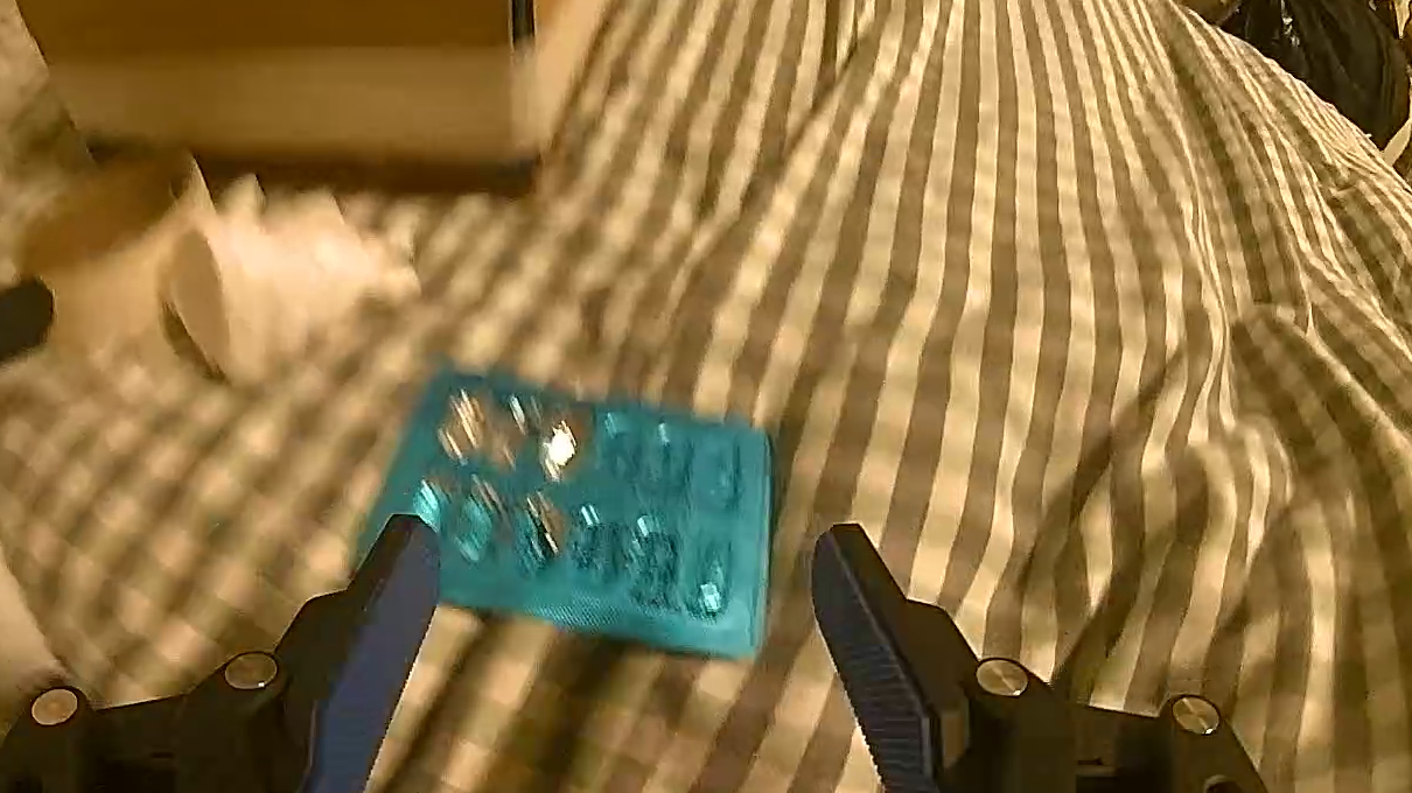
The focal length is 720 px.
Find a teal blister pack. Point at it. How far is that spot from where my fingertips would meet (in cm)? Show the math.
Where the fingertips would meet: at (632, 542), depth: about 12.9 cm
Teal blister pack: at (605, 517), depth: about 16.6 cm
Forward = object depth - fingertip depth = 16.6 - 12.9 = 3.7 cm
Right of the fingertips: about -0.6 cm
Down from the fingertips: about 0.4 cm
Total distance = sqrt(forward^2 + right^2 + down^2) = sqrt(3.7^2 + (-0.6)^2 + 0.4^2) = 3.8 cm
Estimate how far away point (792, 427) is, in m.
0.187
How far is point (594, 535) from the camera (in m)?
0.162
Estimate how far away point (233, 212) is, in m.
0.176
